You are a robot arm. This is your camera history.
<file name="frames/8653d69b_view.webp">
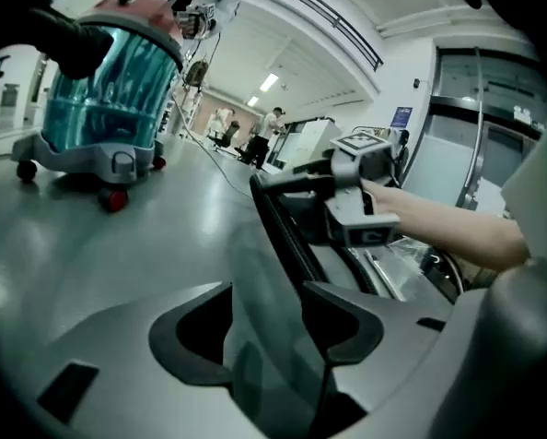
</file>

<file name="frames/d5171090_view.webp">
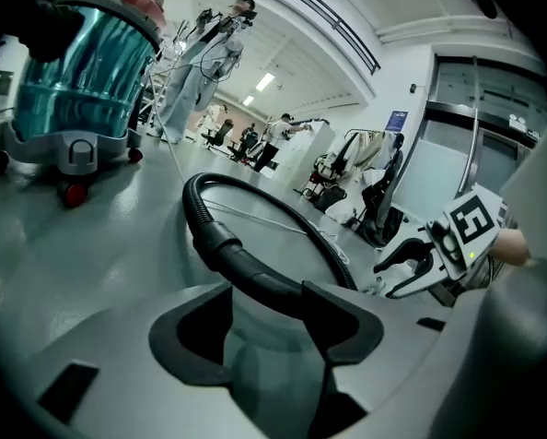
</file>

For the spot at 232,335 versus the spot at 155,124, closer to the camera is the spot at 232,335.
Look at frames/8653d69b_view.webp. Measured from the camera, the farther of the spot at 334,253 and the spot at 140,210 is the spot at 334,253.
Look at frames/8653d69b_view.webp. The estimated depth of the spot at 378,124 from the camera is 190 cm.
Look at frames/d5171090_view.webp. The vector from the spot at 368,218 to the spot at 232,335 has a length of 203 cm.
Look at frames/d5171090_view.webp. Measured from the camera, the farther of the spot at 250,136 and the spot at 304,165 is the spot at 250,136.
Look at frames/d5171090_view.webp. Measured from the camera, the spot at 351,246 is 86 cm away.
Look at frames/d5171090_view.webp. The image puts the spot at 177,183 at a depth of 38 cm.
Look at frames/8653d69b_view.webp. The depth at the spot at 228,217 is 37 cm.
